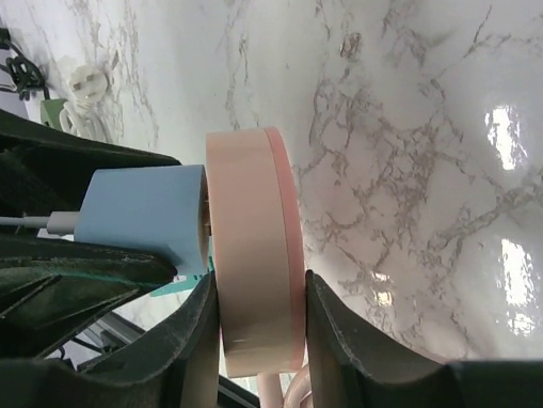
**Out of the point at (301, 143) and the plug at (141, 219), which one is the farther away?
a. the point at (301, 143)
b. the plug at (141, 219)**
a

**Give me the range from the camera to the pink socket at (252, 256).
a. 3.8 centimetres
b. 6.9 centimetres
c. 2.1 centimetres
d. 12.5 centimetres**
d

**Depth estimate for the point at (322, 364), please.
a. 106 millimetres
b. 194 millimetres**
a

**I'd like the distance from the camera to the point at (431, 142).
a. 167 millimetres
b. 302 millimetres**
a

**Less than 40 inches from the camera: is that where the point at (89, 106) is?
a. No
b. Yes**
b

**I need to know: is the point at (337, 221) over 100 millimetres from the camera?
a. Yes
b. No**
a

